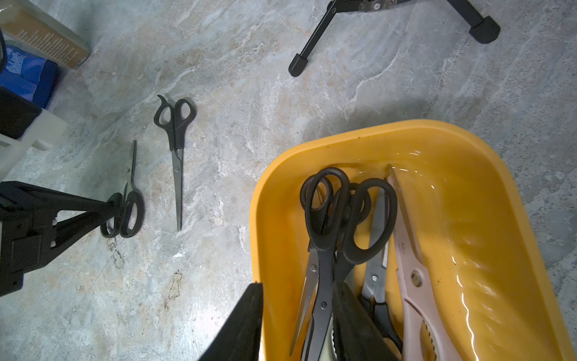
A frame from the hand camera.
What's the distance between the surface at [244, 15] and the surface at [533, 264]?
The actual distance between the surface at [244, 15] and the surface at [533, 264] is close to 0.342 m.
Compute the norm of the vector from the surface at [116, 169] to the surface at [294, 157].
Taking depth into account, the surface at [116, 169] and the surface at [294, 157] are 0.265 m apart.
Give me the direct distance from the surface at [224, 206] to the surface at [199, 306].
The direct distance between the surface at [224, 206] and the surface at [199, 306] works out to 0.101 m.
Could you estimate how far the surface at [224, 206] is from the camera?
The image puts the surface at [224, 206] at a depth of 0.227 m.
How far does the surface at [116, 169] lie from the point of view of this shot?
The surface at [116, 169] sits 0.268 m from the camera.
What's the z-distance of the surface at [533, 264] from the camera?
The distance between the lens and the surface at [533, 264] is 0.104 m.
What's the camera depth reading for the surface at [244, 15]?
The range from the camera to the surface at [244, 15] is 0.262 m.
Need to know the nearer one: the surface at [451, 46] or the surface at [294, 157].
Of the surface at [451, 46] and the surface at [294, 157], nearest the camera position is the surface at [294, 157].
